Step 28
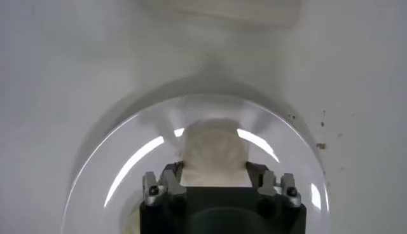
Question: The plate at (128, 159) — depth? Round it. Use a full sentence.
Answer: The camera is separated from the plate at (128, 159) by 0.24 m.

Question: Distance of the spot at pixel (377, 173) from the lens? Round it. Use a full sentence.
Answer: From the lens, the spot at pixel (377, 173) is about 0.30 m away.

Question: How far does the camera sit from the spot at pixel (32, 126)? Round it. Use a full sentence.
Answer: The spot at pixel (32, 126) appears at a camera distance of 0.23 m.

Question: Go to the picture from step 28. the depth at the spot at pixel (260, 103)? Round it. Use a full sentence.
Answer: The camera depth at the spot at pixel (260, 103) is 0.27 m.

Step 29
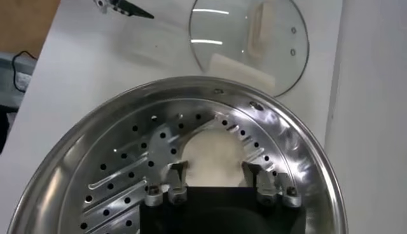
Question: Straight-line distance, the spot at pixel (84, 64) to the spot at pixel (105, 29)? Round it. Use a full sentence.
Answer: The spot at pixel (84, 64) and the spot at pixel (105, 29) are 0.08 m apart.

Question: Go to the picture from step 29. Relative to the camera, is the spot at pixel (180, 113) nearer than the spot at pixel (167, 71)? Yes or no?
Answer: Yes

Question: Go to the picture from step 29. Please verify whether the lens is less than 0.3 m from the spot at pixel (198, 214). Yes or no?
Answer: Yes

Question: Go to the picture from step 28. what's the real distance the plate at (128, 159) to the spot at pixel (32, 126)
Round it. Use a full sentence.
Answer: The Euclidean distance from the plate at (128, 159) to the spot at pixel (32, 126) measures 0.11 m.

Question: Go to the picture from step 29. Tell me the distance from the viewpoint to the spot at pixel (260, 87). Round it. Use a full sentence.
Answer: As far as I can tell, the spot at pixel (260, 87) is 0.24 m from the camera.

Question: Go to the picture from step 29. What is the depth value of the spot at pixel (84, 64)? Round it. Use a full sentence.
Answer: From where the picture was taken, the spot at pixel (84, 64) is about 0.38 m away.

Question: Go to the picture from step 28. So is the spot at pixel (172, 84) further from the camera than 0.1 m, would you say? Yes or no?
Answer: Yes

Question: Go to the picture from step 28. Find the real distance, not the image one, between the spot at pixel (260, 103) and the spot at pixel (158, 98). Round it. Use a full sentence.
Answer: The spot at pixel (158, 98) lies at a distance from the spot at pixel (260, 103) of about 0.13 m.

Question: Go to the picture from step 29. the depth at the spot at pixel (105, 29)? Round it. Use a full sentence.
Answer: The camera's distance to the spot at pixel (105, 29) comes out to 0.40 m.

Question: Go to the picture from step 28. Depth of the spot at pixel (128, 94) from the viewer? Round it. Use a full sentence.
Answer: Along the camera's viewing axis, the spot at pixel (128, 94) is 0.24 m out.

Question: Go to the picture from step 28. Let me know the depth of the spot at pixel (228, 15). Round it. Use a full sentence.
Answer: The camera's distance to the spot at pixel (228, 15) comes out to 0.25 m.

